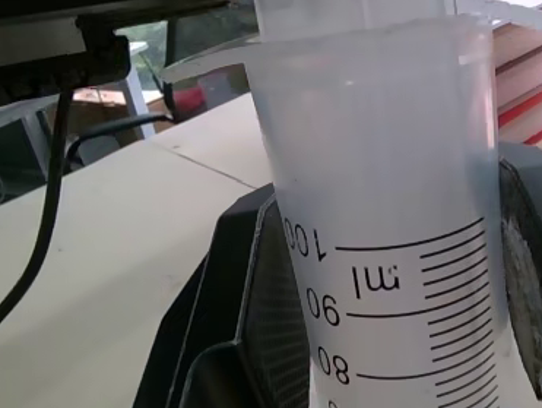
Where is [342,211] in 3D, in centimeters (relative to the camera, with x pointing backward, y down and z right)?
(-7.9, 0.1, 1.0)

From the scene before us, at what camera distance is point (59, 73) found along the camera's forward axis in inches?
5.34

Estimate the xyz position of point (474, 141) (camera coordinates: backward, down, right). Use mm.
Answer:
(-77, -9, 28)

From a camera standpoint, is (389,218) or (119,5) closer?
(389,218)

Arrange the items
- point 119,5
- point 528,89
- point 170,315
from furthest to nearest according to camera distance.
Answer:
point 528,89
point 119,5
point 170,315

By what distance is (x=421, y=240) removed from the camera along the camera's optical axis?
0.256 ft

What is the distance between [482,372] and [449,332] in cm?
1.0

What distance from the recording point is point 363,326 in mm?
84

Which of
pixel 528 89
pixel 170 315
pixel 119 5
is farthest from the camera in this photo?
pixel 528 89

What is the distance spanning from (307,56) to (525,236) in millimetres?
37

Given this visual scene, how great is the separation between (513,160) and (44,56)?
10.2 centimetres

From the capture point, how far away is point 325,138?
0.077 metres

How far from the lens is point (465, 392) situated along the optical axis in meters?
0.088

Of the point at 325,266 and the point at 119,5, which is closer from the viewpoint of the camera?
the point at 325,266

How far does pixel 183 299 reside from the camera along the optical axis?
74 millimetres

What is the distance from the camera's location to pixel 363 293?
0.270 feet

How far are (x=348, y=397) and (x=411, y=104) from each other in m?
0.047

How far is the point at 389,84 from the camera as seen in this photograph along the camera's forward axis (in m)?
0.072

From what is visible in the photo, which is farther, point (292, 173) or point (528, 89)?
point (528, 89)

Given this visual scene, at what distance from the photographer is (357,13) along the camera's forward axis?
7.3 centimetres

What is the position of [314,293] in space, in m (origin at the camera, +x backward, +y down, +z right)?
(-0.088, 0.013, 0.007)

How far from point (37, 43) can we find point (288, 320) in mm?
87
